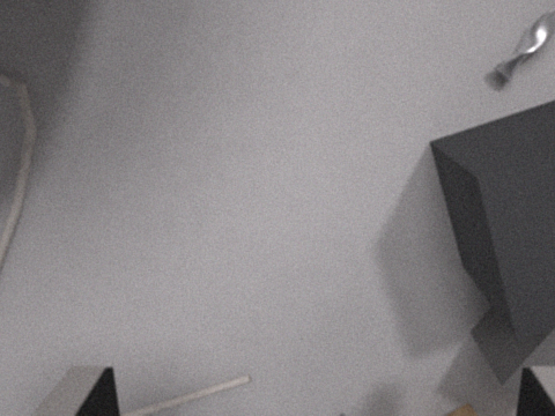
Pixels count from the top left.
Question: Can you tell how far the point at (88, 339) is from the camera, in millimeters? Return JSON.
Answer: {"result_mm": 189}

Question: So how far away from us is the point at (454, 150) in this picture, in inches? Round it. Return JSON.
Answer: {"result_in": 6}

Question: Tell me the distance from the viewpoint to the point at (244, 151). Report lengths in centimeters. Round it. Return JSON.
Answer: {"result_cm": 17}

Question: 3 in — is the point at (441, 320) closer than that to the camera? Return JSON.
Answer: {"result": false}

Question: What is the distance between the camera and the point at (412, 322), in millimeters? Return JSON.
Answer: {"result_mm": 182}

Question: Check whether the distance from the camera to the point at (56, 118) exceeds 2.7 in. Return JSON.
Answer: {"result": true}

